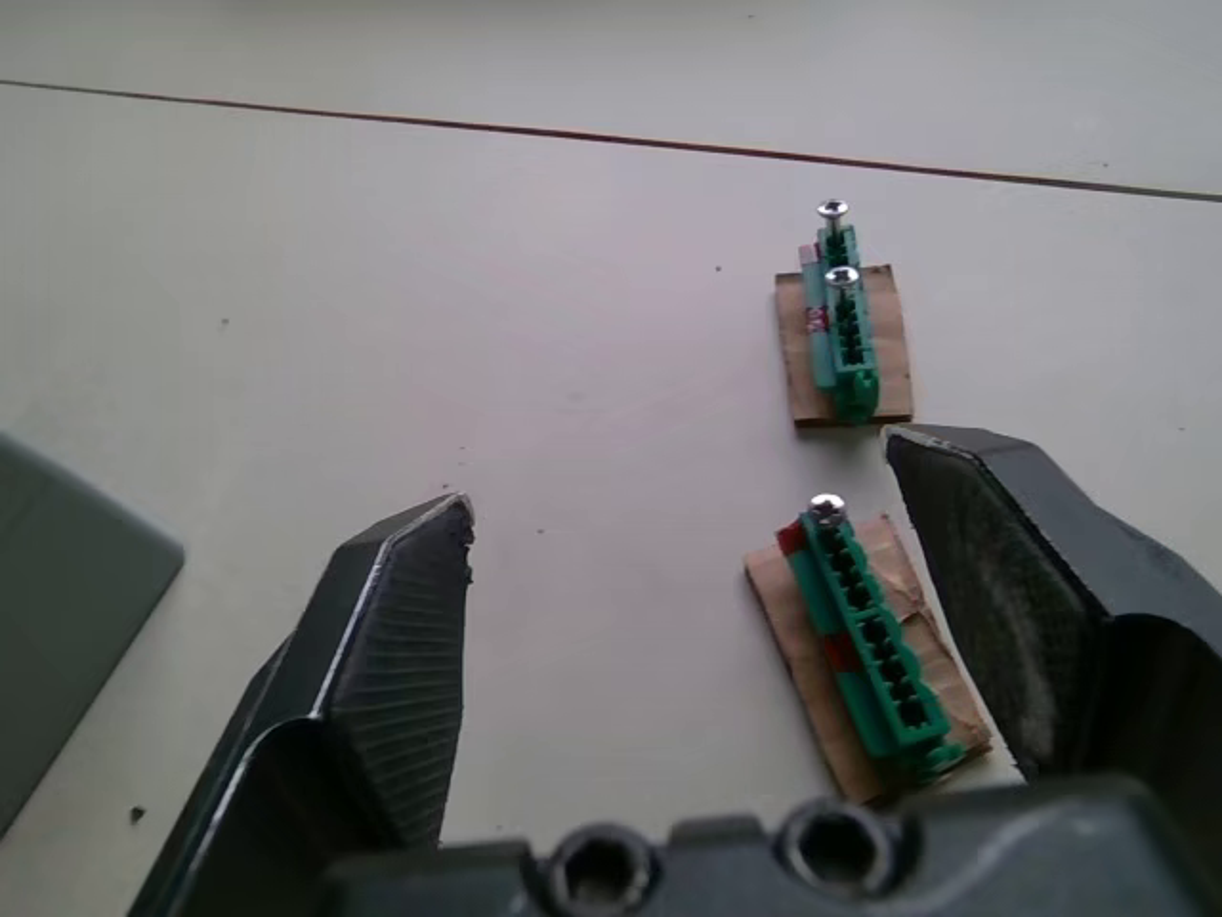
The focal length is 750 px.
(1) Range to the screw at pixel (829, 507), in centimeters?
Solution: 13.8 cm
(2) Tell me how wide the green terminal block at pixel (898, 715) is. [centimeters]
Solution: 1.4 cm
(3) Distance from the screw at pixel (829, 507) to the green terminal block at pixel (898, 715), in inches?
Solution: 1.5 in
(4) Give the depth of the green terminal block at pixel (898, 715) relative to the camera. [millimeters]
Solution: 120 mm
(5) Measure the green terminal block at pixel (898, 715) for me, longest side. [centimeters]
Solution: 4.8 cm
